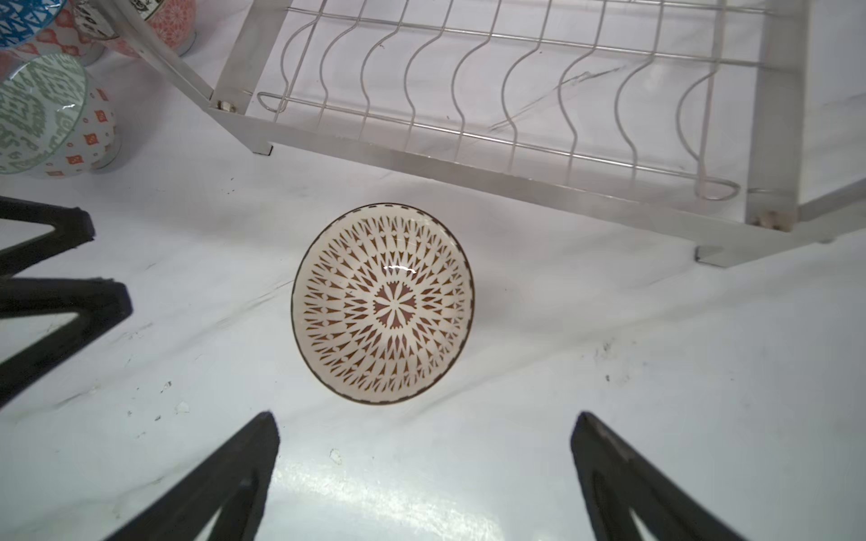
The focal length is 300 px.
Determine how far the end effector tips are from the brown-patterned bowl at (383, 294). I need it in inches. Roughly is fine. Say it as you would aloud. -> five inches
